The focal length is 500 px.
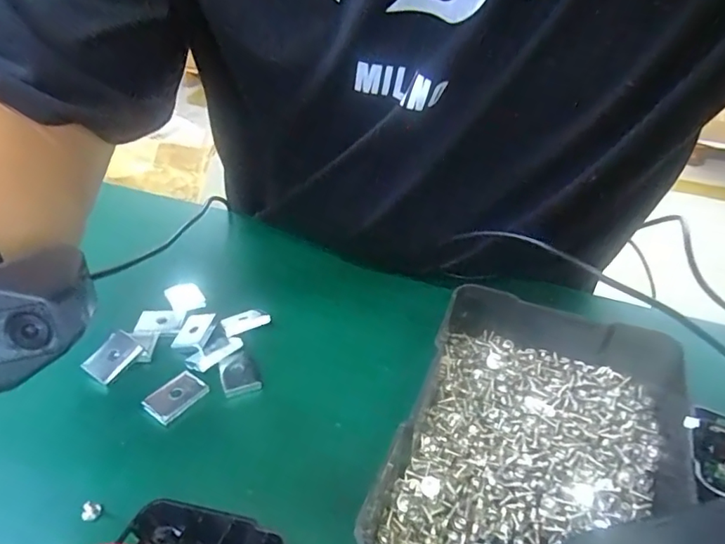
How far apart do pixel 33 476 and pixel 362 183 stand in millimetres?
218

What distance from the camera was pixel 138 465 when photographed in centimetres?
24.2

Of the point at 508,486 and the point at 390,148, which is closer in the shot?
the point at 508,486

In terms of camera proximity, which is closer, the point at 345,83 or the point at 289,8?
the point at 289,8

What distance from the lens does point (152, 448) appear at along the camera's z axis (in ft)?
0.819

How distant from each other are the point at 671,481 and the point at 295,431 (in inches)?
6.94

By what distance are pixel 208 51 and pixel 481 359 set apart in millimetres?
220

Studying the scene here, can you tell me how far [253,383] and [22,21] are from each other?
19.8 cm

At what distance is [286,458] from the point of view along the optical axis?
0.245 meters

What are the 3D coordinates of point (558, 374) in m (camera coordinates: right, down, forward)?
(0.104, 0.055, 0.266)

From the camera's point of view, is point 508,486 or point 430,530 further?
point 508,486

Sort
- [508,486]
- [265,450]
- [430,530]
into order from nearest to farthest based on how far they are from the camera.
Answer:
[430,530] → [508,486] → [265,450]

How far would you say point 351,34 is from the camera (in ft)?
0.727

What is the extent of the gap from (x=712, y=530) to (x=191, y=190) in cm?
99.1

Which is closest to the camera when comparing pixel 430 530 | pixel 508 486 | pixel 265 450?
pixel 430 530

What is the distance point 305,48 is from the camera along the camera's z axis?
235 millimetres

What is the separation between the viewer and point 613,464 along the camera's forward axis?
0.224m

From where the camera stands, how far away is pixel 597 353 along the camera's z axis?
273mm

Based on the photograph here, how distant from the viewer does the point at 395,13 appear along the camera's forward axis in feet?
0.693

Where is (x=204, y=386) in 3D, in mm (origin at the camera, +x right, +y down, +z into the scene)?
(-86, 62, 272)

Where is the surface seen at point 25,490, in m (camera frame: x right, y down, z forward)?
(-0.149, 0.097, 0.222)

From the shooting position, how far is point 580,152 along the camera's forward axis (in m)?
0.233

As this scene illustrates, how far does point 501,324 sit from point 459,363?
3.9 cm
